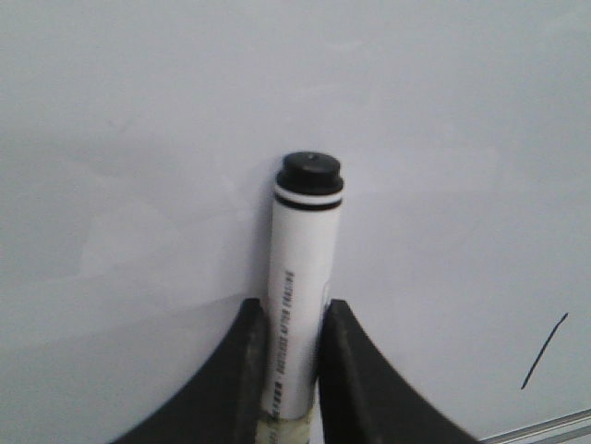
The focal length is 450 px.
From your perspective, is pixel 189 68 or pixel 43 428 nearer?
pixel 189 68

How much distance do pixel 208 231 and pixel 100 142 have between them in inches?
1.18

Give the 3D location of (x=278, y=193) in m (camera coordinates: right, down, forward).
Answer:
(-0.004, -0.002, 0.098)

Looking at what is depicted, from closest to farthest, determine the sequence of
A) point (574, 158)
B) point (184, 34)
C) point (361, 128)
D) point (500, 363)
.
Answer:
1. point (184, 34)
2. point (361, 128)
3. point (574, 158)
4. point (500, 363)

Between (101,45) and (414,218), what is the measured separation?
8.3cm

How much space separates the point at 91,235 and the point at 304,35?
0.06 meters

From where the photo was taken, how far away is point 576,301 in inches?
6.46

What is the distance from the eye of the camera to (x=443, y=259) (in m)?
0.13

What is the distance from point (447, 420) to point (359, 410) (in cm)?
1.3

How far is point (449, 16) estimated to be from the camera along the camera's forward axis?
0.310 ft

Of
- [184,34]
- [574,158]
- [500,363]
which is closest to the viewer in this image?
[184,34]

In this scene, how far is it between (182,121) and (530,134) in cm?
8.7

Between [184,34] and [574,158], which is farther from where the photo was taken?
[574,158]

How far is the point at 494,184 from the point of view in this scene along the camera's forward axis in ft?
0.40

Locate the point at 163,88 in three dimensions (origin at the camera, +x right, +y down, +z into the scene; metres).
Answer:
(-0.025, -0.021, 0.085)

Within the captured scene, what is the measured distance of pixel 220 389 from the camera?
74 millimetres

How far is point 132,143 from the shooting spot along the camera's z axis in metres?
0.09

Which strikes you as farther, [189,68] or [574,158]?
[574,158]

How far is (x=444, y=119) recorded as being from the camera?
0.352 feet

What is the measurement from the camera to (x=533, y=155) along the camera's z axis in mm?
121

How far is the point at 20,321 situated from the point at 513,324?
5.96 inches

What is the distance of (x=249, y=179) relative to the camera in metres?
0.10

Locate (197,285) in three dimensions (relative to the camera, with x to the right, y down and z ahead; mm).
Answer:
(-24, 20, 112)
